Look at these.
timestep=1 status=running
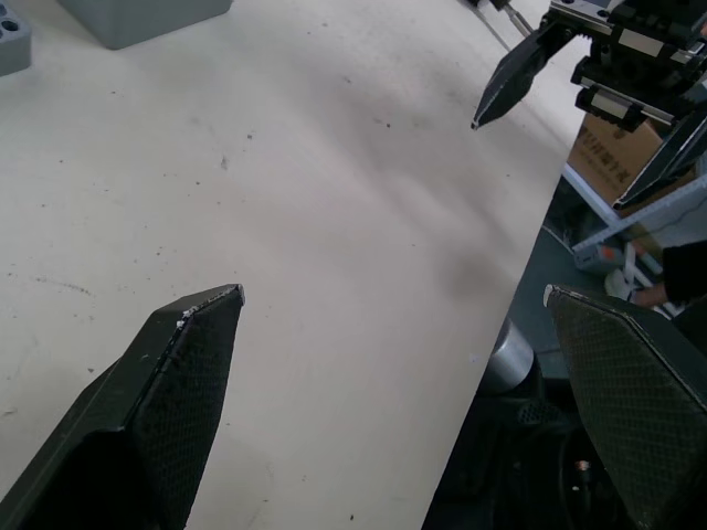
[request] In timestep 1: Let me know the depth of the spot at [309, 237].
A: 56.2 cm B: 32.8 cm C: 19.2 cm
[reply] C: 19.2 cm
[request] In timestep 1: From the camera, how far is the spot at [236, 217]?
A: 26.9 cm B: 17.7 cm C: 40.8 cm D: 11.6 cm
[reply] B: 17.7 cm
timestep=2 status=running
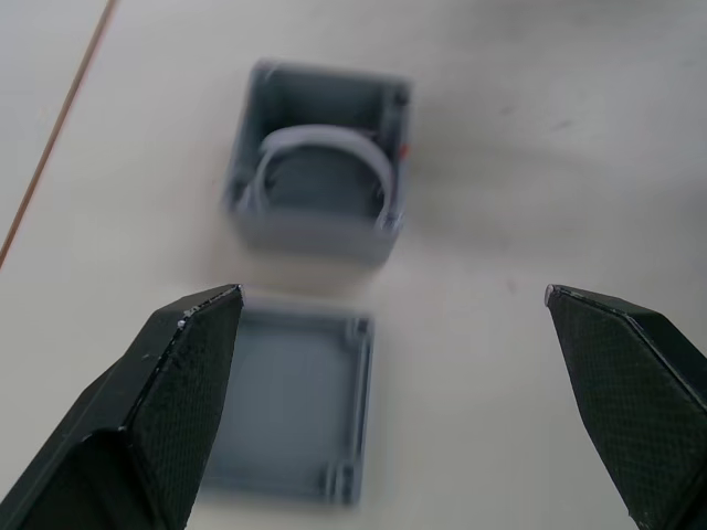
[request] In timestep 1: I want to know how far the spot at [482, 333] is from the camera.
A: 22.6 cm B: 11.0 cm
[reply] A: 22.6 cm
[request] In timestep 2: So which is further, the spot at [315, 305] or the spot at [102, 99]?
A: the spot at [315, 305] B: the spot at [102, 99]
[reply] B: the spot at [102, 99]
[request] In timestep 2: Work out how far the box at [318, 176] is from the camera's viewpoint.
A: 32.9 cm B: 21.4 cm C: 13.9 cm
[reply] B: 21.4 cm
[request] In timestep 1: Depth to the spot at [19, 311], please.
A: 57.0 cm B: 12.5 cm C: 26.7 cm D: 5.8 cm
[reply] B: 12.5 cm
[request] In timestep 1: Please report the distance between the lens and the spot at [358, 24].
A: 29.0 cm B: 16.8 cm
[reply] A: 29.0 cm
